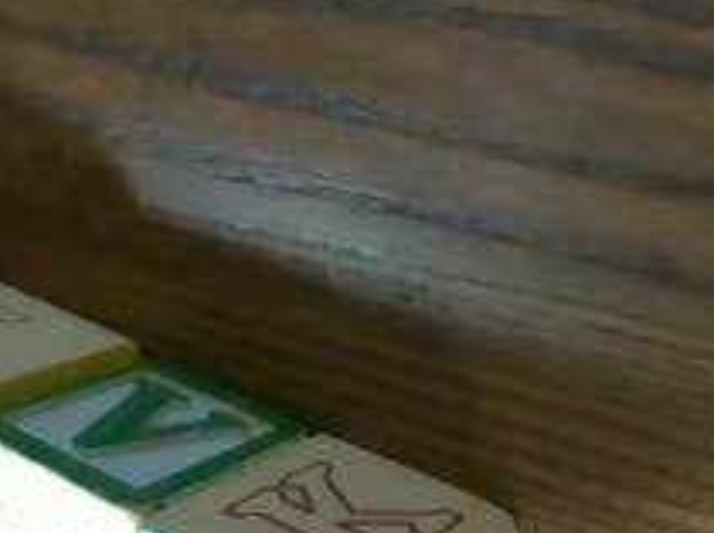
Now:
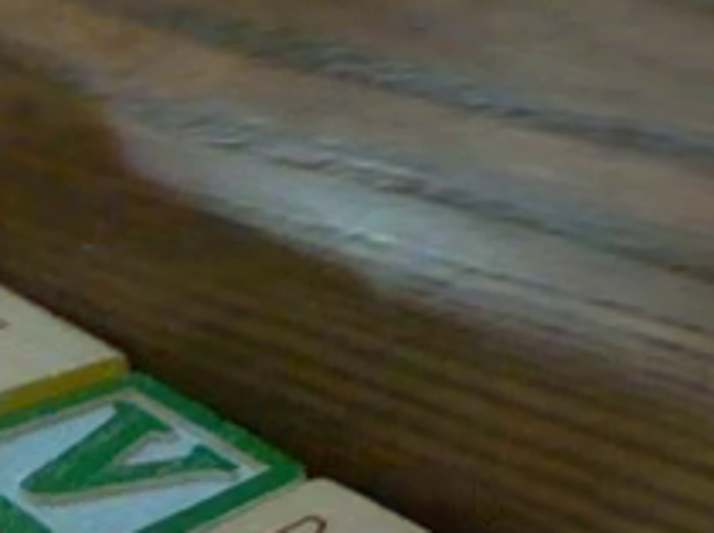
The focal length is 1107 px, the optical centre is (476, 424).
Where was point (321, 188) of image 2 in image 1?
[319, 212]
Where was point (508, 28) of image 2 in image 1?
[478, 79]
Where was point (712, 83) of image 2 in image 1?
[642, 120]
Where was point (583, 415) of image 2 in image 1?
[544, 394]
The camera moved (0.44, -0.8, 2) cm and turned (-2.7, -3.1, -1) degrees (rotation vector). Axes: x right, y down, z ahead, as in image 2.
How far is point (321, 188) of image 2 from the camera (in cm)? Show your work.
Same point in image 1: (319, 212)
Lens distortion: small
Corrected for the turn = (319, 212) rotated by (2.7, 3.1, 1) degrees = (383, 157)
Shift in x = 383 - 321 = 62 px
Pixels from centre = 383 - 476 = -93 px
Depth = (focal length × move right - pixels from centre × move ahead) / shift = (1107 × 0.44 - (-93) × 2) / 62 = (487.08 - (-186)) / 62 = 673.08 / 62 = 10.9 cm
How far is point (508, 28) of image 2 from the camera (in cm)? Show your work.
Same point in image 1: (478, 79)
Lens distortion: small
Corrected for the turn = (478, 79) rotated by (2.7, 3.1, 1) degrees = (545, 21)
Shift in x = 545 - 508 = 37 px
Pixels from centre = 545 - 476 = 69 px
Depth = (focal length × move right - pixels from centre × move ahead) / shift = (1107 × 0.44 - 69 × 2) / 37 = (487.08 - 138) / 37 = 349.08 / 37 = 9.4 cm
